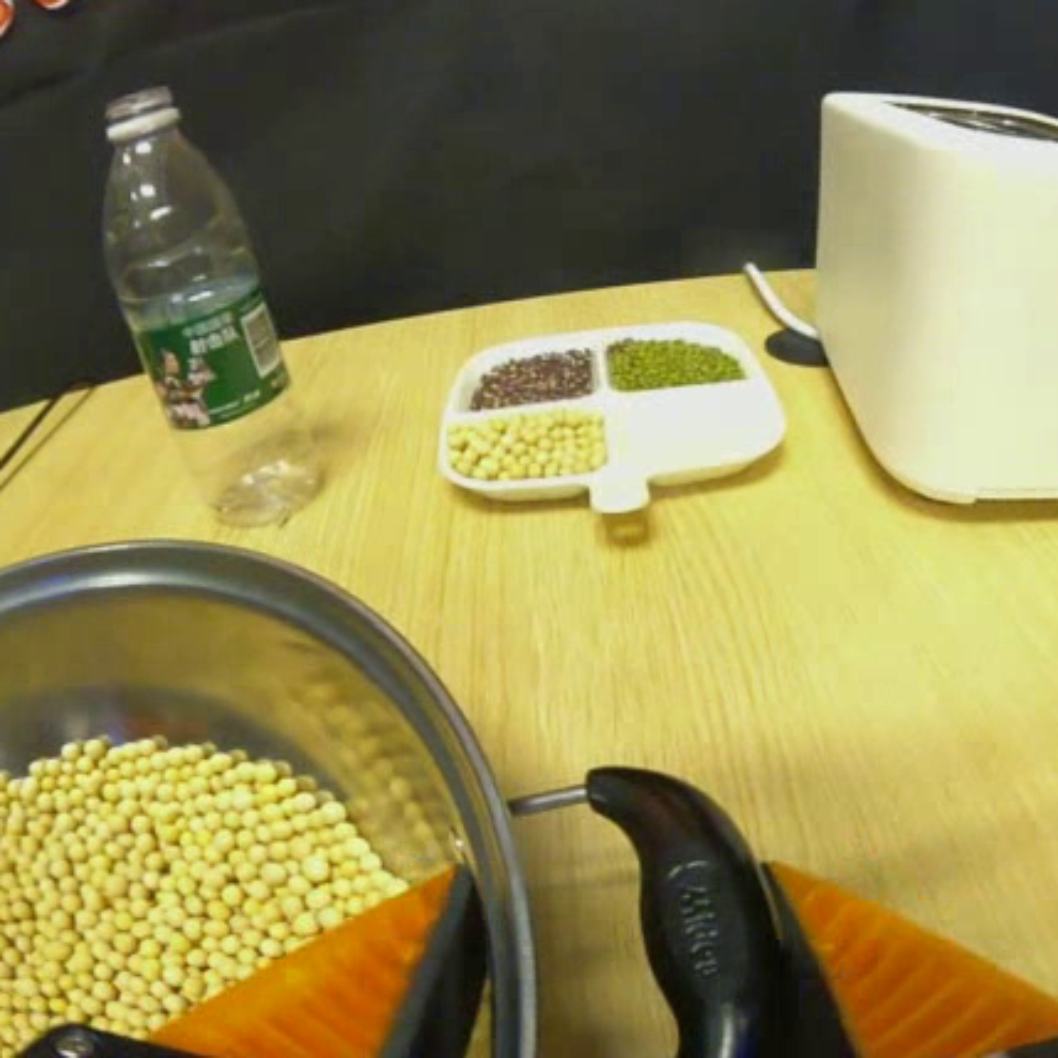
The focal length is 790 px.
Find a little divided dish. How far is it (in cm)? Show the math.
Location: (662, 430)
Endpoints: (439, 439), (777, 403)
Apparent size = √((777 − 439)² + (439 − 403)²) = 340 px
Physical size ≈ 15.6 cm
Depth = focal length × physical size / apparent size = 790 × 15.6 / 340 = 36.2 cm
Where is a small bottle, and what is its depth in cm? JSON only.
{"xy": [178, 245], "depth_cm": 26.3}
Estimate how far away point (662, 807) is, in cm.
13.3
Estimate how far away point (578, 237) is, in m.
0.606
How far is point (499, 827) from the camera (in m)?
0.121
